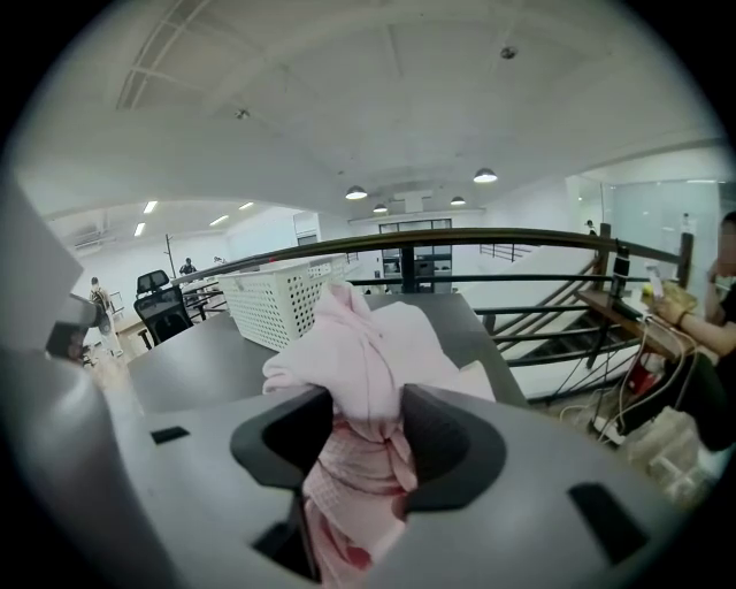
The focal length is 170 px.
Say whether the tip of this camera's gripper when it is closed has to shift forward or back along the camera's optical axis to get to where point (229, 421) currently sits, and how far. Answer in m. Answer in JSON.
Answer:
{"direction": "back", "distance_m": 0.058}

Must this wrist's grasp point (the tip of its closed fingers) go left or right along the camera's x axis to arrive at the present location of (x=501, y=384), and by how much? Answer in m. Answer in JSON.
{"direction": "right", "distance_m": 0.232}

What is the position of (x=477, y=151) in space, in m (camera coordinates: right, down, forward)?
(2.615, -3.564, 3.040)

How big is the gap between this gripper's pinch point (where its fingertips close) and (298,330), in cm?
29.7

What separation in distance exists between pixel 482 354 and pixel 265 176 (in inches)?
160.61

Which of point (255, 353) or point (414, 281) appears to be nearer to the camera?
point (255, 353)

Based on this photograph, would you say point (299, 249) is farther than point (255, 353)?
Yes

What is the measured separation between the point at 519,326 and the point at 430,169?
183.28 inches

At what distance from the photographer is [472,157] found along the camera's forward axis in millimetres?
3299

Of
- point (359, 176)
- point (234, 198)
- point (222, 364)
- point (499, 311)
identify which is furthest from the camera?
point (359, 176)

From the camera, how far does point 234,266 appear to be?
109.4cm

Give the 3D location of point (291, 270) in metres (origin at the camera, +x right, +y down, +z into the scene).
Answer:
(-0.154, -0.054, 0.323)

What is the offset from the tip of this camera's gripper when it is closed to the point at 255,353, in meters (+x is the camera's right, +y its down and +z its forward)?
(-0.302, 0.097, 0.305)

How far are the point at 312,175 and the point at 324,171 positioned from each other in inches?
20.44

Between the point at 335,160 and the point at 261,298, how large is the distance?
4758 mm

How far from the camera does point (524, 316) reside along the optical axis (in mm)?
2031

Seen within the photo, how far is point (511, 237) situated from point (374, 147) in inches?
167.43

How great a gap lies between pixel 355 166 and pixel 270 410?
5319mm

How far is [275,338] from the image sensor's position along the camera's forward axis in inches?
15.24

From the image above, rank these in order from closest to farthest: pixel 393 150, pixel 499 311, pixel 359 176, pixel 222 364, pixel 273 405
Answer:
pixel 273 405
pixel 222 364
pixel 499 311
pixel 393 150
pixel 359 176

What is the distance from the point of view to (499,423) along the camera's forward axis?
0.049m

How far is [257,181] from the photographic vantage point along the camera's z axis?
2555 millimetres

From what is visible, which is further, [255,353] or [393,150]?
[393,150]

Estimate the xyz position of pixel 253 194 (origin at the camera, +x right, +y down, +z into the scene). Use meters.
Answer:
(-2.202, -1.966, 2.648)

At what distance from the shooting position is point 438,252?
7.335 m

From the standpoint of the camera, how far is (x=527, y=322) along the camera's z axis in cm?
205.3

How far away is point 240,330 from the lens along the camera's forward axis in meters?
0.484
